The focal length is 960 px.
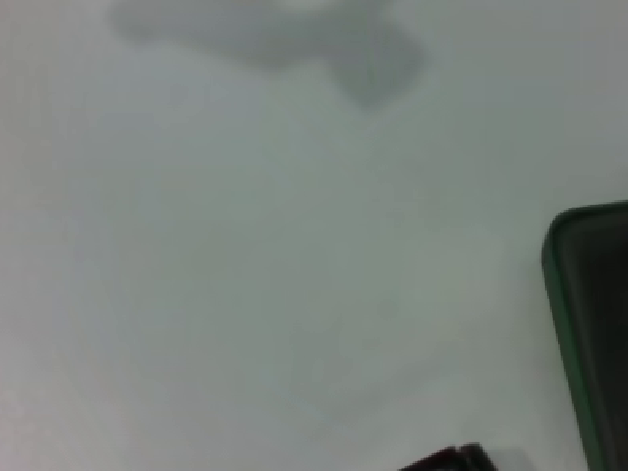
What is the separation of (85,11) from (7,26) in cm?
2.1

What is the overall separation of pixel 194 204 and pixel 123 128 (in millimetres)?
30

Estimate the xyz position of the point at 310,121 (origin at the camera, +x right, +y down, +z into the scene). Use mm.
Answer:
(-1, -30, 259)

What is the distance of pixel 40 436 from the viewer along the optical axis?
229mm

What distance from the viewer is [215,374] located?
0.765 ft

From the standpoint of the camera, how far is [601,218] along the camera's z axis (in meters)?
0.24

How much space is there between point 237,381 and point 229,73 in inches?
3.37

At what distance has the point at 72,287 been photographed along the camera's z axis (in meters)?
0.24

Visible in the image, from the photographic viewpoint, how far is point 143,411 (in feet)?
0.76

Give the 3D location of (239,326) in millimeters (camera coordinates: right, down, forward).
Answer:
(-18, 23, 238)

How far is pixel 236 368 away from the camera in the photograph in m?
0.23

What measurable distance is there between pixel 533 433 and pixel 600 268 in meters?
0.04

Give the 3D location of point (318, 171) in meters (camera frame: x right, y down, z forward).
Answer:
(0.001, -0.017, 0.253)

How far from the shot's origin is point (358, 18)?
271 mm

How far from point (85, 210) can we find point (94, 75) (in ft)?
0.13

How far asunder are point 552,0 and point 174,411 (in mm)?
153

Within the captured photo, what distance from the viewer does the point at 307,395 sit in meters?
0.23

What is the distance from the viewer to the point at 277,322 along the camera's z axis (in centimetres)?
23.8
